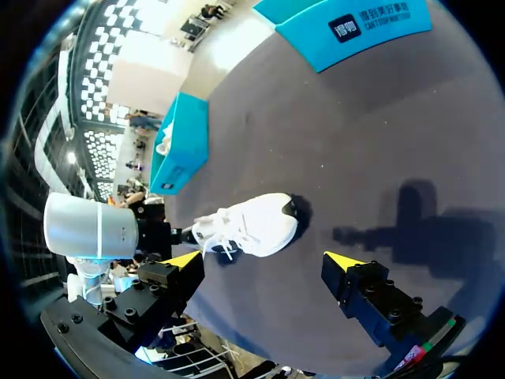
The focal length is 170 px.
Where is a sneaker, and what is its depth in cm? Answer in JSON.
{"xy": [252, 225], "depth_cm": 26.1}
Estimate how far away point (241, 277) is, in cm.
37.5
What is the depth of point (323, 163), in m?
0.26
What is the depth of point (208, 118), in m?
0.57
